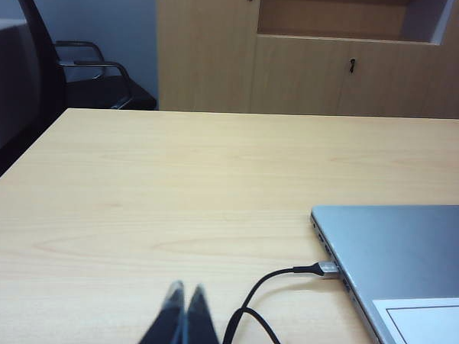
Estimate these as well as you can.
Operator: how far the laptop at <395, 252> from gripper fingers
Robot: Close to 29.4 cm.
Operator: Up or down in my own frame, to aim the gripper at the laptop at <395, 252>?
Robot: Go down.
